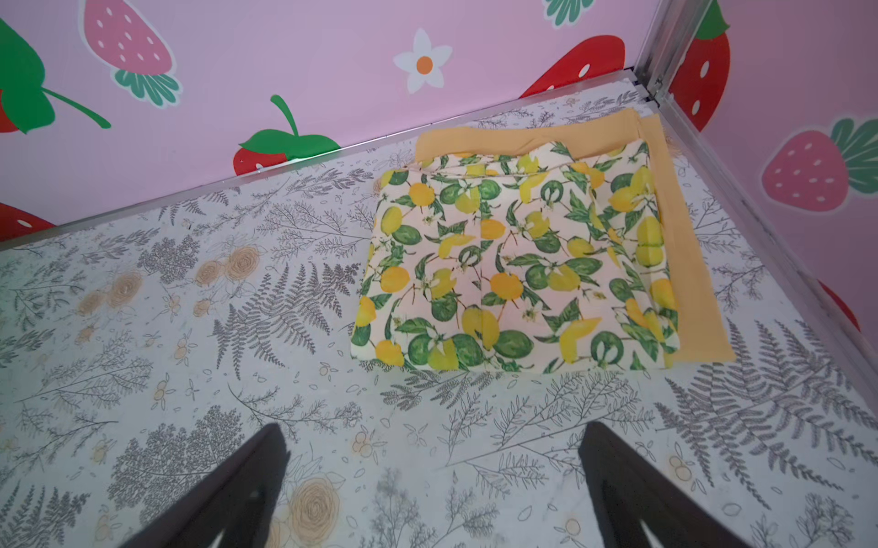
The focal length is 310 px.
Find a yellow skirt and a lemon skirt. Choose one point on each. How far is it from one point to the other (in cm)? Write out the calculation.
Yellow skirt: at (696, 283), depth: about 24.3 cm
Lemon skirt: at (517, 266), depth: about 23.5 cm
Difference across the image: about 14.4 cm
Depth difference = 24.3 - 23.5 = 0.8 cm
Distance = sqrt(difference across the image^2 + depth difference^2) = sqrt(14.4^2 + 0.8^2) = 14.4 cm
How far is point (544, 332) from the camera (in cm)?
20.0
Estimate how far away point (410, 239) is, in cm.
25.3
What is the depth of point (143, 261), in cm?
37.0
